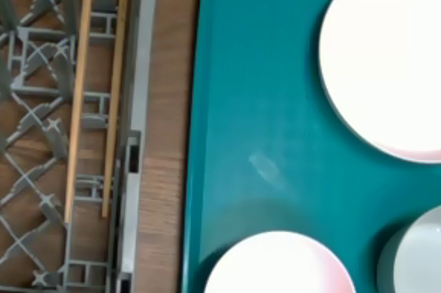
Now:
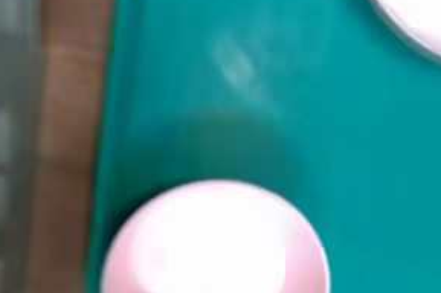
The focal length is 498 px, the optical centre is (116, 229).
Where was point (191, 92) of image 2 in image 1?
[240, 185]
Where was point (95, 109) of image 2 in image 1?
[176, 199]
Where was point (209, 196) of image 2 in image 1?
[269, 240]
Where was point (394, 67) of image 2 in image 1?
[365, 166]
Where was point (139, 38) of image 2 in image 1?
[204, 153]
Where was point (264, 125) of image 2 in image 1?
[290, 205]
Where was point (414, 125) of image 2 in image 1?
[384, 201]
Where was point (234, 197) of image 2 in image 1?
[284, 240]
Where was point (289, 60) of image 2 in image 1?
[300, 164]
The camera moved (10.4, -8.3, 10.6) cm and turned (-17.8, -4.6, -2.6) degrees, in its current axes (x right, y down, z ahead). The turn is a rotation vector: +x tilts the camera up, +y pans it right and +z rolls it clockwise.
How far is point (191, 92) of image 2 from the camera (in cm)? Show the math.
In image 1: (240, 185)
Lens distortion: small
Without the rotation = (240, 185) rotated by (17.8, 4.6, 2.6) degrees = (301, 23)
Parallax in x = 301 − 191 = 110 px
Pixels from centre = 301 − 116 = 185 px
Depth = (focal length × move right − pixels from centre × move ahead) ÷ parallax = (498 × 10.4 − 185 × 10.6) ÷ 110 = (5179.2 − 1961) ÷ 110 = 3218.2 ÷ 110 = 29.3 cm
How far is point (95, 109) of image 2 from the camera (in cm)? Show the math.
In image 1: (176, 199)
Lens distortion: small
Without the rotation = (176, 199) rotated by (17.8, 4.6, 2.6) degrees = (228, 38)
Parallax in x = 228 − 95 = 133 px
Pixels from centre = 228 − 116 = 112 px
Depth = (focal length × move right − pixels from centre × move ahead) ÷ parallax = (498 × 10.4 − 112 × 10.6) ÷ 133 = (5179.2 − 1187.2) ÷ 133 = 3992 ÷ 133 = 30.0 cm
